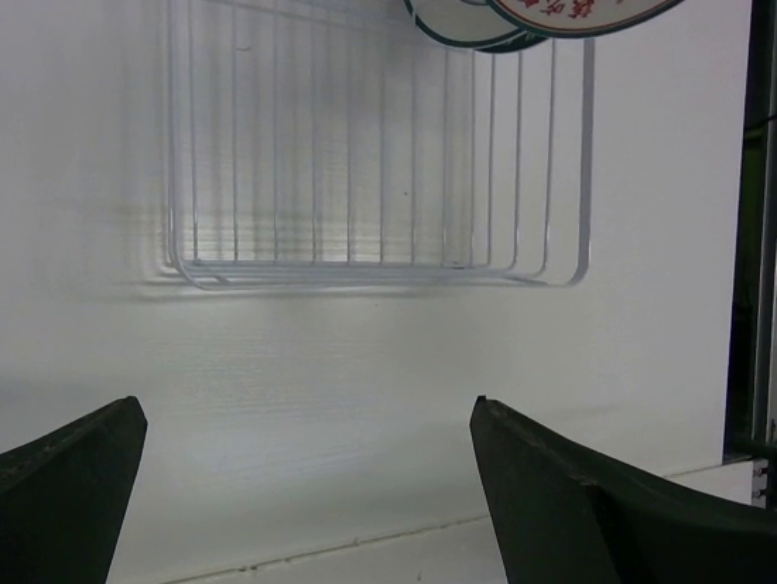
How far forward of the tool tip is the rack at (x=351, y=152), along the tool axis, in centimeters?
32.9 cm
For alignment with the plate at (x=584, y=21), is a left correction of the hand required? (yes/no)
no
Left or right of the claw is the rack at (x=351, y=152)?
right
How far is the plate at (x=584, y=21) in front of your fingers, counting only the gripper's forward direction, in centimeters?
27.1 cm
